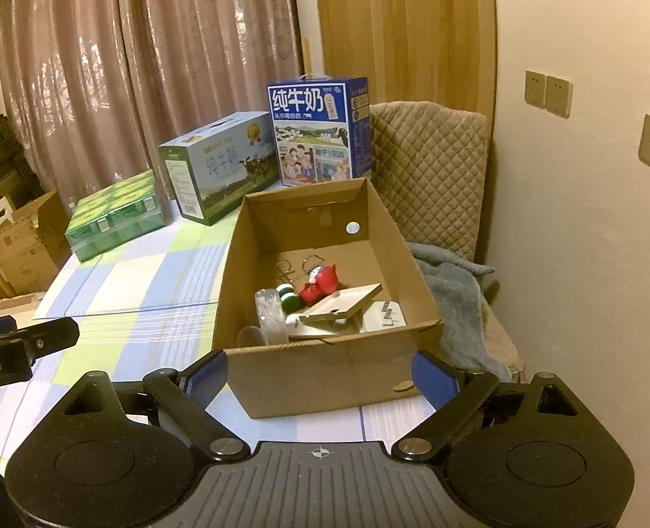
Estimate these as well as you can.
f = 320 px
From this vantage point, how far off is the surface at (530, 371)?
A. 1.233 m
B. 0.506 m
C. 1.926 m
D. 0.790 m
D
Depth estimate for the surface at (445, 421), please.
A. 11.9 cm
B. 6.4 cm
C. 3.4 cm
B
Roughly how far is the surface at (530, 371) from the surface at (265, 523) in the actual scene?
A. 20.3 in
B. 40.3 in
B
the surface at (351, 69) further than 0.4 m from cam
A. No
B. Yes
B
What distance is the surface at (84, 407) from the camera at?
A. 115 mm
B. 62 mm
B
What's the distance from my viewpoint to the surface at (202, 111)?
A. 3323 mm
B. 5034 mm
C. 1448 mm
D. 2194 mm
C
